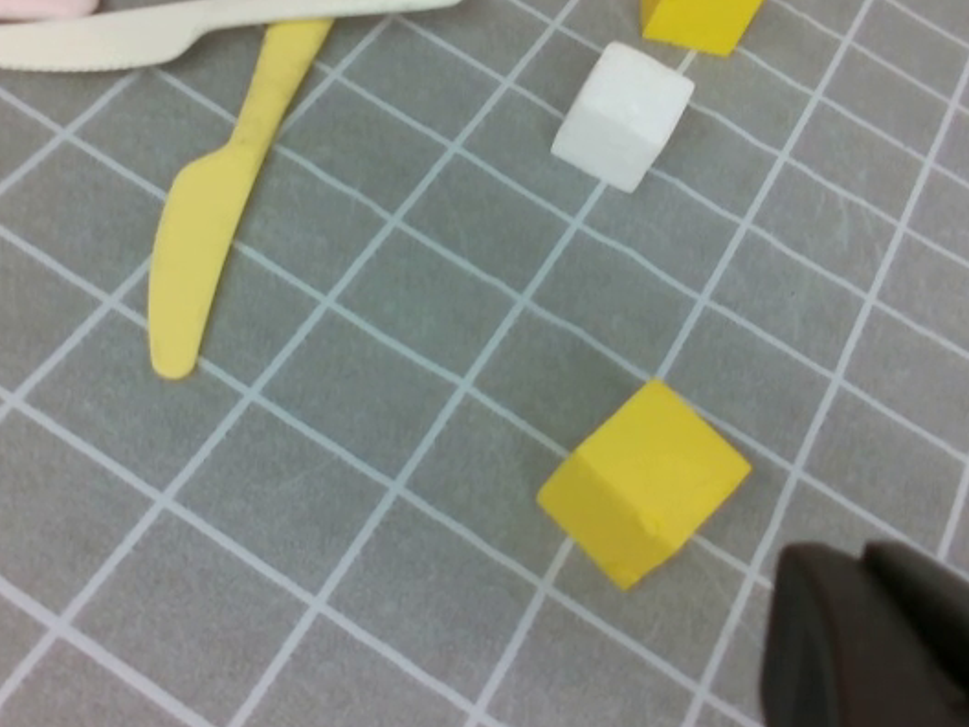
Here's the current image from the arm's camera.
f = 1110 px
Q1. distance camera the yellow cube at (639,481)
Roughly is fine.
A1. ~0.28 metres

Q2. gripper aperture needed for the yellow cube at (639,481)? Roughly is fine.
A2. ~0.05 metres

